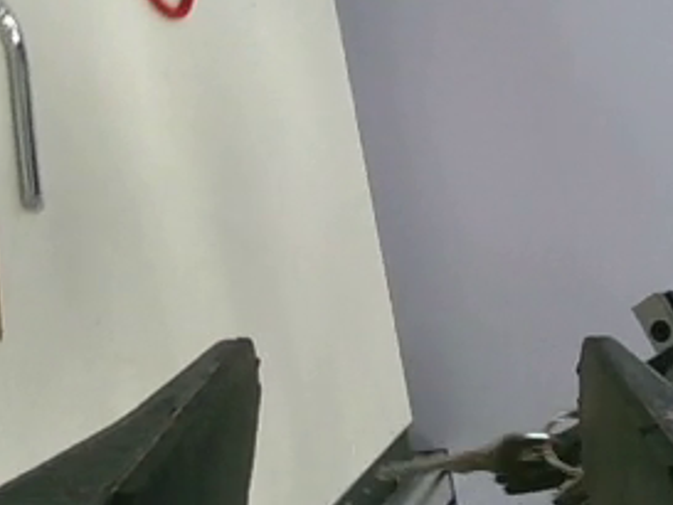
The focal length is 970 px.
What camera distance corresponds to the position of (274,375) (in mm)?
541

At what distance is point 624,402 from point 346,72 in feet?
2.198

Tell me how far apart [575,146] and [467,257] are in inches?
5.13

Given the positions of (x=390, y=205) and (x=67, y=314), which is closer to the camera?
(x=67, y=314)

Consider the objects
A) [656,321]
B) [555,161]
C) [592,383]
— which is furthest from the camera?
[555,161]

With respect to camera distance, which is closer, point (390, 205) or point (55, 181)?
point (55, 181)

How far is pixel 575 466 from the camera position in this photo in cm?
17.6

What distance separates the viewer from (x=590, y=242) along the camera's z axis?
774 millimetres

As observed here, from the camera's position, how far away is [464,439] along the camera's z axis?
32.77 inches

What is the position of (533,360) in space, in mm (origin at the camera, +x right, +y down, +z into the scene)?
(167, 91, 803)

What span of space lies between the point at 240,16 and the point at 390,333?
11.41 inches

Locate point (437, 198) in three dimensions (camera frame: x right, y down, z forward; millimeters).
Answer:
(87, -46, 815)

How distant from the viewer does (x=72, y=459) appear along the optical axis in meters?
0.101

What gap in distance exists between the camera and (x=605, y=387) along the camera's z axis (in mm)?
123

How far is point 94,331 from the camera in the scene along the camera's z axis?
38.9 centimetres

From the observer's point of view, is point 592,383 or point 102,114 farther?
point 102,114

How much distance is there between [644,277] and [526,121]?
0.523 ft

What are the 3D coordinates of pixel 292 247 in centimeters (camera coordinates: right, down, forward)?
(-2.6, -0.3, 59.6)

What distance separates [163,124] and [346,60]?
384mm

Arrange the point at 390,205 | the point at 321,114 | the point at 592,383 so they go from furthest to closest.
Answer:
1. the point at 390,205
2. the point at 321,114
3. the point at 592,383

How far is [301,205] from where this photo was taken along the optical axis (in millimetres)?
626

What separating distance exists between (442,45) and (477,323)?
23.7 centimetres

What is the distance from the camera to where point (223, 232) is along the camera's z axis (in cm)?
51.2
